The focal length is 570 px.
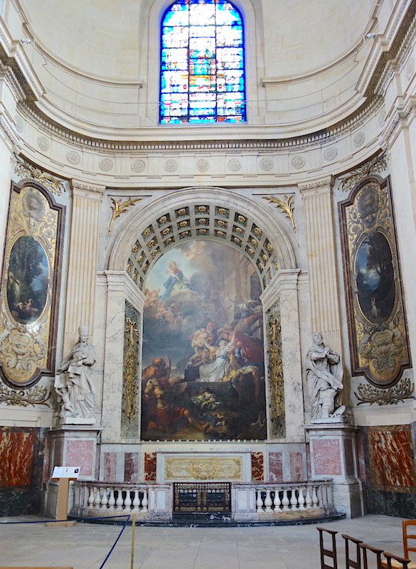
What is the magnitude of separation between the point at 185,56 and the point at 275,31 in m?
3.54

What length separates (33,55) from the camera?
18.6 m

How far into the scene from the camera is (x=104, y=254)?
756 inches

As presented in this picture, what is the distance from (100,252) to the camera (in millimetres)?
19203

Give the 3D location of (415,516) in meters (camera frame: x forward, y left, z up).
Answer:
(14.02, -5.10, -5.69)

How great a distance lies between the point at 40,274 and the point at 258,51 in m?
11.8

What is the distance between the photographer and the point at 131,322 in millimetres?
19984

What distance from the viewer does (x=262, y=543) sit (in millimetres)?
10688

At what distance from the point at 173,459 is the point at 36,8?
15.6 meters

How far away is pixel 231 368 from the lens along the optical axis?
20.7 m

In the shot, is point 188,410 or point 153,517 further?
point 188,410

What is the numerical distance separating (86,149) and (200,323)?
7.49 meters

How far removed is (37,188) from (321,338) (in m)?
10.0

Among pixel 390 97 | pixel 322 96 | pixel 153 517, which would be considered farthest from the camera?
pixel 322 96

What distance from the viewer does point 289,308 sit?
18656 millimetres

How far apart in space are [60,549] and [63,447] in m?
5.71

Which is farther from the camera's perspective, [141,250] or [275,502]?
[141,250]

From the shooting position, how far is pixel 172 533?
38.4 feet

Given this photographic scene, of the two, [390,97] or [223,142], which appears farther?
[223,142]

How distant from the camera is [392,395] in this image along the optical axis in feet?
51.3

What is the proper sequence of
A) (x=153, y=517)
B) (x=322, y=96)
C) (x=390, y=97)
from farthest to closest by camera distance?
1. (x=322, y=96)
2. (x=390, y=97)
3. (x=153, y=517)

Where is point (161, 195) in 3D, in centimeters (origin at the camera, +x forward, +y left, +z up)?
(2012, 166, 312)

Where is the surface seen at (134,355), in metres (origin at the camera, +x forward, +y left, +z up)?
(20.25, 2.60, -2.51)
